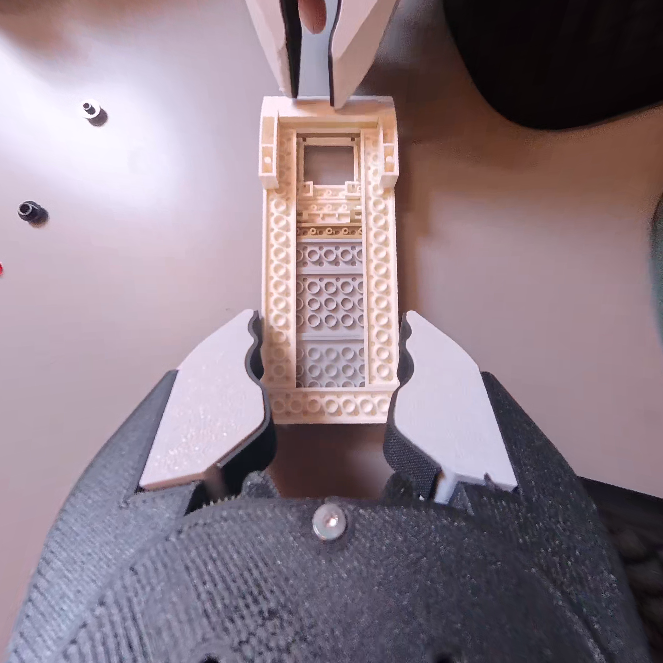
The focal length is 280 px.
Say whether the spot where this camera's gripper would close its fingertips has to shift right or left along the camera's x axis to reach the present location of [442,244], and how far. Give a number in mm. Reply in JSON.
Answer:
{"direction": "right", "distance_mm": 61}

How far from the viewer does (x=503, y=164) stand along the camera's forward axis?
156 millimetres

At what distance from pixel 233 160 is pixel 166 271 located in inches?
2.79

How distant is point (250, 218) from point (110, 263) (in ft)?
0.252

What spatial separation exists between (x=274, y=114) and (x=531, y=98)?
0.135 metres

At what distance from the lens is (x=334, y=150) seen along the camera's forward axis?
0.153m

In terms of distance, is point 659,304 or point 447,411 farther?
point 659,304

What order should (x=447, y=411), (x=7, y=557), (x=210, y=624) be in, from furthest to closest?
1. (x=7, y=557)
2. (x=447, y=411)
3. (x=210, y=624)

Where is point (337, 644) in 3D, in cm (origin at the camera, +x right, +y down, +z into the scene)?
(0.1, 4.2, 3.8)

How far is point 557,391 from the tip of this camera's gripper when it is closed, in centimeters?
12.5

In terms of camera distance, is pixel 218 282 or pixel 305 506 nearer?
pixel 305 506

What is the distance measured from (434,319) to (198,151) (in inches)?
6.23

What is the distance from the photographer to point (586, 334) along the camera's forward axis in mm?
148

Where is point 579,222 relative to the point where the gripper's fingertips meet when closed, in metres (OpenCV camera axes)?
(0.138, -0.051, 0.009)

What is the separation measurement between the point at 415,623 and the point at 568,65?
0.232m

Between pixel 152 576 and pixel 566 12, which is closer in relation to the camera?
pixel 152 576

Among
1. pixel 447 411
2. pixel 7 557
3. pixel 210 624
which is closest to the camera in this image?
pixel 210 624

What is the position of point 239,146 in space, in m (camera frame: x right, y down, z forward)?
(-0.051, -0.102, 0.154)

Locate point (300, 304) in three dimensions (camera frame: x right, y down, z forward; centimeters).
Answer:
(-1.5, -1.3, 13.8)

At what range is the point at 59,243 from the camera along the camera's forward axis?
14.6 cm

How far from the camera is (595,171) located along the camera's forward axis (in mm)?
156

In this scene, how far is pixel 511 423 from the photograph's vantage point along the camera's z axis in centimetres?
7.3

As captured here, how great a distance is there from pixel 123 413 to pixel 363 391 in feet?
0.395

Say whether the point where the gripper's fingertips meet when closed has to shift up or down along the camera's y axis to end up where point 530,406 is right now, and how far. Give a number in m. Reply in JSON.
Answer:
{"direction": "down", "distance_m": 0.048}

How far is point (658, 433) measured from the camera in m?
0.144

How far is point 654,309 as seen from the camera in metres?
0.150

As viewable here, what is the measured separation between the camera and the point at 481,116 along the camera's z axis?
0.158 meters
